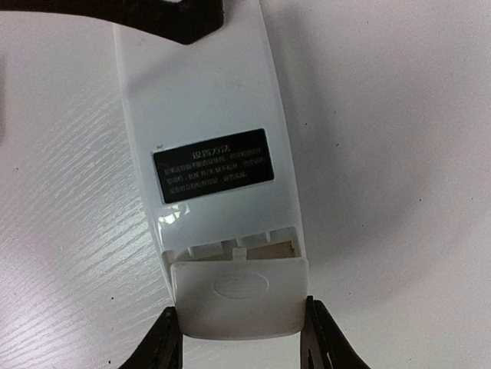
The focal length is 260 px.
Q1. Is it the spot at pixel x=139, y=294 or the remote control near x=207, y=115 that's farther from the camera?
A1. the spot at pixel x=139, y=294

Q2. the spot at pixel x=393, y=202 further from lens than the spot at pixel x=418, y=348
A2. no

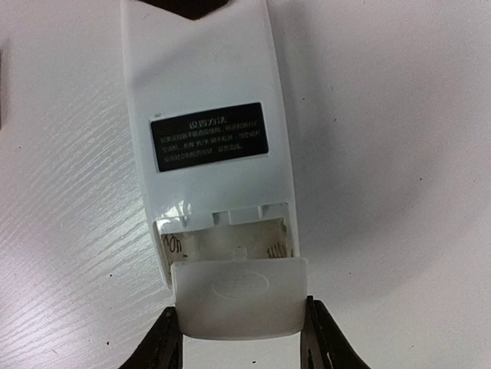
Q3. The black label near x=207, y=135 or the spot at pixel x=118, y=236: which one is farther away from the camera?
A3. the spot at pixel x=118, y=236

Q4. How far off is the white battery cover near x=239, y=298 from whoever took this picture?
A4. 80 mm

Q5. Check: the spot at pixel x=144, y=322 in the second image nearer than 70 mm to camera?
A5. no

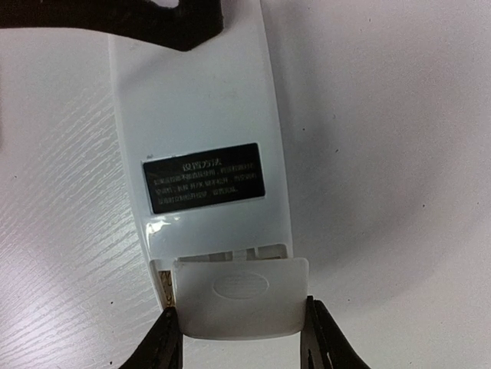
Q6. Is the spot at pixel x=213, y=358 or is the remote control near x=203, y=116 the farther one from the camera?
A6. the spot at pixel x=213, y=358

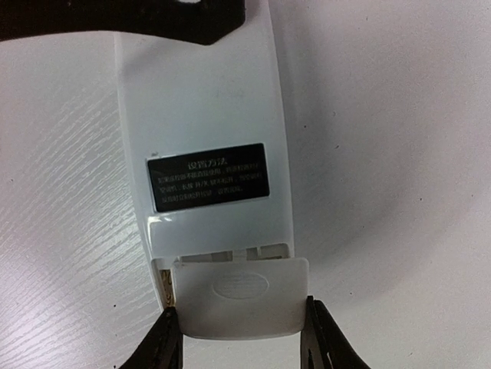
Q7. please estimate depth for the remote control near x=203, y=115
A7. 78 mm

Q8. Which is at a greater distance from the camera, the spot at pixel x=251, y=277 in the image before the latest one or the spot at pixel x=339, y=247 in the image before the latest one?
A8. the spot at pixel x=339, y=247 in the image before the latest one

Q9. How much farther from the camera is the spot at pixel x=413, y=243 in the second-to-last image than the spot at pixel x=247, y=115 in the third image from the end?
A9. 27 mm

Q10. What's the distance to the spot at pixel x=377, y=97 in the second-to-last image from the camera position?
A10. 97 mm

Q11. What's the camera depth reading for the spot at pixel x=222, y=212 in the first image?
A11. 86 mm

